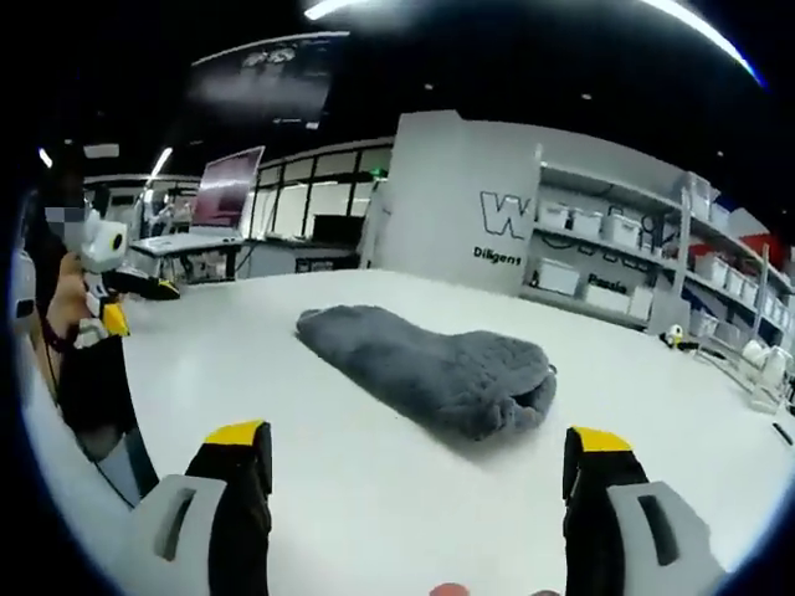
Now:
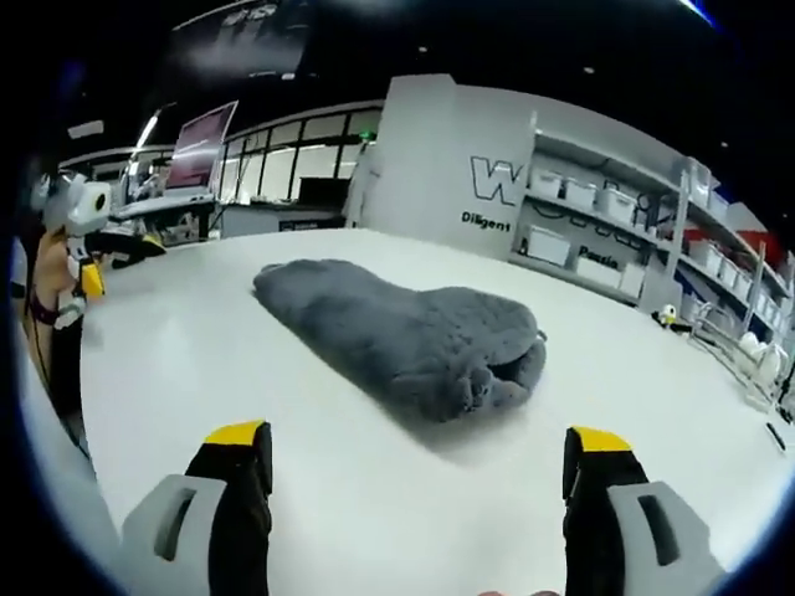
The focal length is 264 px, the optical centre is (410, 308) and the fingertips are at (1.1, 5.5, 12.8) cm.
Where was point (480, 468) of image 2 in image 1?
[500, 482]
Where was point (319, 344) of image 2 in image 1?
[369, 382]
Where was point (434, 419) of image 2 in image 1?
[470, 438]
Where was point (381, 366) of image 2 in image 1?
[427, 401]
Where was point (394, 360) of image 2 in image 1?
[436, 395]
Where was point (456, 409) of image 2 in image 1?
[490, 428]
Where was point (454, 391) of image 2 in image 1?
[488, 417]
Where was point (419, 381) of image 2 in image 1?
[456, 411]
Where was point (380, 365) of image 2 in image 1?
[426, 400]
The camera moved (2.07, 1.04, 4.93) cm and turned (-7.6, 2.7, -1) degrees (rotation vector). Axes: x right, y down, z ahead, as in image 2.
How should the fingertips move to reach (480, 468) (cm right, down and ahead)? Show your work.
Same point in image 1: (500, 482)
Lens distortion: too large to triangulate
Depth ≈ 13.7 cm
Right of the camera ≈ 4.3 cm
Down from the camera ≈ 9.9 cm
From the fingertips = (right, down, depth) - fingertips = (4.3, 9.9, 13.7) - (1.1, 5.5, 12.8) = (3.2, 4.4, 0.9) cm
Is that point where the fingertips would close? no
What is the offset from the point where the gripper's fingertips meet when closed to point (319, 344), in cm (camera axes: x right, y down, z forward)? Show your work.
Same point in image 1: (369, 382)
Lens distortion: small
With the camera's turn undone = (369, 382) rotated by (7.6, -2.7, 1) degrees = (356, 345)
Shift in x = 356 - 319 = 37 px
Pixels from centre = 356 - 410 = -54 px
Depth = (focal length * move right - pixels from centre * move ahead) / shift = (264 * 2.07 - (-54) * 4.93) / 37 = (546.48 - (-266.22)) / 37 = 812.7 / 37 = 22.0 cm
Right of the camera ≈ -7.9 cm
Down from the camera ≈ 3.1 cm
From the fingertips = (right, down, depth) - fingertips = (-7.9, 3.1, 22.0) - (1.1, 5.5, 12.8) = (-9.0, -2.4, 9.2) cm
Is that point where the fingertips would close? no
